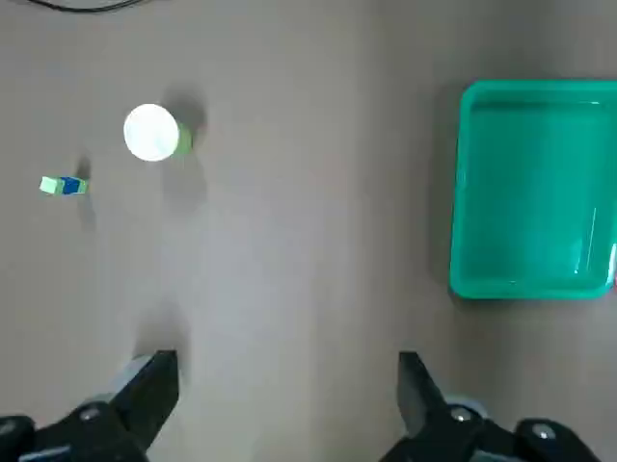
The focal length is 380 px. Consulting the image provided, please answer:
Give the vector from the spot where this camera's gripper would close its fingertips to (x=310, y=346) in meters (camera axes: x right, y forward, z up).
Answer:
(0.010, 0.482, -0.138)

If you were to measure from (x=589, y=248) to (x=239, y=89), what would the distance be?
0.620 meters

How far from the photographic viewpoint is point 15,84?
1.902ft

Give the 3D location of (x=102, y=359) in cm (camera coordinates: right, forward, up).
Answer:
(-36.0, 64.3, -21.4)

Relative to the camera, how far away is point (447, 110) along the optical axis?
22.91 inches

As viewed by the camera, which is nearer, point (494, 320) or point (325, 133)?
point (325, 133)

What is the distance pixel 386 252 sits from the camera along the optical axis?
2.016 ft

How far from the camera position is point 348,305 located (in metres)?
0.628

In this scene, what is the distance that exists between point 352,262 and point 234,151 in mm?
260

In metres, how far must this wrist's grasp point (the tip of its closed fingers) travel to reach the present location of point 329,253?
0.461

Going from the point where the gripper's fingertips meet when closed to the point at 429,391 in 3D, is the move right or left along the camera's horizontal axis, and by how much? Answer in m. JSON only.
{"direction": "right", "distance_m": 0.043}

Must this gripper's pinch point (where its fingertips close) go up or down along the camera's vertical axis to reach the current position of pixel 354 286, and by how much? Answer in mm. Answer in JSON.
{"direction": "down", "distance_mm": 33}

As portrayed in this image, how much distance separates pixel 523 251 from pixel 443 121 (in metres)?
0.250

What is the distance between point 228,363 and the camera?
64.3 centimetres

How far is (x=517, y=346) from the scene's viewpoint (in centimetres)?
63.5

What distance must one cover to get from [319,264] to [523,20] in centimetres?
48.8

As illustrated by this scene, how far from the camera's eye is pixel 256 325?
633 millimetres

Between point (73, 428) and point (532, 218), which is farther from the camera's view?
point (532, 218)

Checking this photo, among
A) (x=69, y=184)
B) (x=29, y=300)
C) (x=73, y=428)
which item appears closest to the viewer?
(x=73, y=428)

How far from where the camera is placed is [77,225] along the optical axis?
0.611m

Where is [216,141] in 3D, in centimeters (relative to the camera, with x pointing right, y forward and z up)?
(-14.8, 59.2, 15.0)

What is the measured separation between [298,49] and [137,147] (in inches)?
11.05

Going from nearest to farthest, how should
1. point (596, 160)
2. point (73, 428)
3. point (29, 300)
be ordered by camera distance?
point (73, 428) → point (596, 160) → point (29, 300)

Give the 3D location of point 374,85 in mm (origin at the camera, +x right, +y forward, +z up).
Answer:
(100, 577, 234)

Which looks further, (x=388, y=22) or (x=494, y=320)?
(x=494, y=320)

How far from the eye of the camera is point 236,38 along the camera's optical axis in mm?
569

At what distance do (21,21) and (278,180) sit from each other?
1.496 ft
